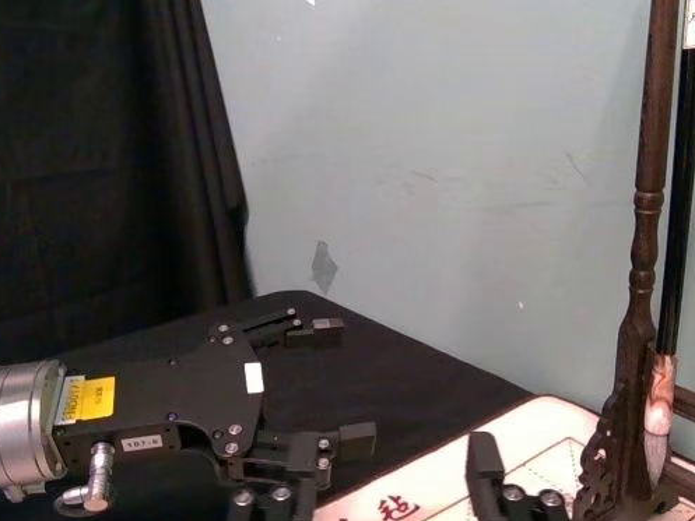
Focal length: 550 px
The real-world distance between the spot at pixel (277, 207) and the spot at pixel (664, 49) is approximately 0.576m.
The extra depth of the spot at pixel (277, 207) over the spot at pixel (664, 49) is 0.525m.
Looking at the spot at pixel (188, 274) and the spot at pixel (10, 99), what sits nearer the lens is the spot at pixel (10, 99).
